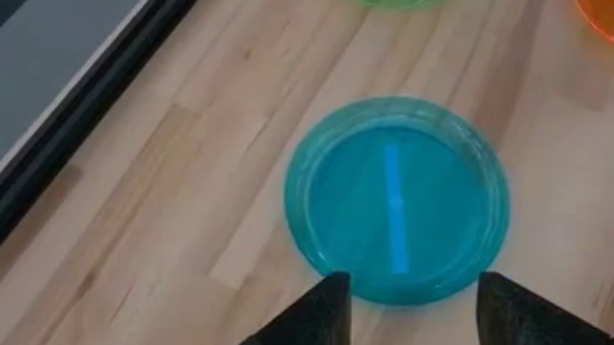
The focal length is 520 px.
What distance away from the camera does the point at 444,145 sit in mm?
382

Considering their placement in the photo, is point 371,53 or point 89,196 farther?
point 371,53

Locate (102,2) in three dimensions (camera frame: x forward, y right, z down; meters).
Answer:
(1.601, -0.577, -0.484)

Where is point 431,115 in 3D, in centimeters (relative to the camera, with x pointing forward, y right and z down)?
(39.0, 9.6, -4.4)

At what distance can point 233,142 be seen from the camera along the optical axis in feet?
1.29

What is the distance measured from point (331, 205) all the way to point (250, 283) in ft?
0.25

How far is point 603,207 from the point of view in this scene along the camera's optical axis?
1.160ft

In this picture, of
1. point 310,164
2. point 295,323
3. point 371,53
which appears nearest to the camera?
point 295,323

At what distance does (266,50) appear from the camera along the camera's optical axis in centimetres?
43.0

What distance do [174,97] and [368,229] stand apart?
0.18m

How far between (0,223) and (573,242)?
38.9cm

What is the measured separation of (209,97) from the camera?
0.41 metres

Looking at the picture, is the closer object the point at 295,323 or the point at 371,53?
the point at 295,323

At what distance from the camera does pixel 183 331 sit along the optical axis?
1.092 ft

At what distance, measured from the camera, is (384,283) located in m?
0.34

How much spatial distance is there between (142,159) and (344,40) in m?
0.18

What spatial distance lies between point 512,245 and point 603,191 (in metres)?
0.09

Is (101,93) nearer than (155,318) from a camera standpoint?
No

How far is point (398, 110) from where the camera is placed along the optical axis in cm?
39.4

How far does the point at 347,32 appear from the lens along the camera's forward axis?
435 mm

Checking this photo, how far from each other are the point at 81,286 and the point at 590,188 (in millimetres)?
362

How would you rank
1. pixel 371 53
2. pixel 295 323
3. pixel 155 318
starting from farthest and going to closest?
pixel 371 53, pixel 155 318, pixel 295 323

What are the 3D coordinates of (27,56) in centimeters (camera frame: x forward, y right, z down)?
(151.7, -74.2, -30.8)
